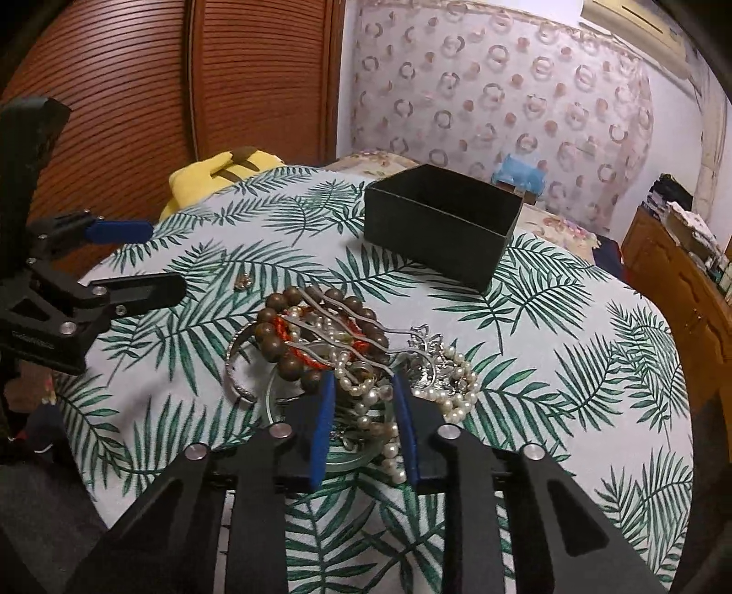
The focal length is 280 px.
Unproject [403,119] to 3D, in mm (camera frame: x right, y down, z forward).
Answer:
(297, -1454, 1792)

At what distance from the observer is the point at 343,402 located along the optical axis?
0.14m

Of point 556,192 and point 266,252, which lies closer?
point 266,252

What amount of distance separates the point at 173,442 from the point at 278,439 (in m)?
0.11

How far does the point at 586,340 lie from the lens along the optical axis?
190 millimetres

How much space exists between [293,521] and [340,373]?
0.08 meters

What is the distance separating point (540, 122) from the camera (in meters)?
1.33

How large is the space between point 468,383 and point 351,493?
0.305 feet

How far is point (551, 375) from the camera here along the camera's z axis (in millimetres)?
166

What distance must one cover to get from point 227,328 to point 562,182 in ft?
7.18

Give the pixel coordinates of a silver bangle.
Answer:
(236, 366)

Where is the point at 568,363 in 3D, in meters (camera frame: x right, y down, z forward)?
(0.158, 0.042, 0.174)

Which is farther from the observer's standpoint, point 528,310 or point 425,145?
point 425,145

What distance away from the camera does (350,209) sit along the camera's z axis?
321mm

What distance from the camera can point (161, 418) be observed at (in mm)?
128

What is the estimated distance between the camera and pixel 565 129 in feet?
4.12

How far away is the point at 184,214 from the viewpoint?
1.033 feet

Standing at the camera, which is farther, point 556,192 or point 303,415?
point 556,192
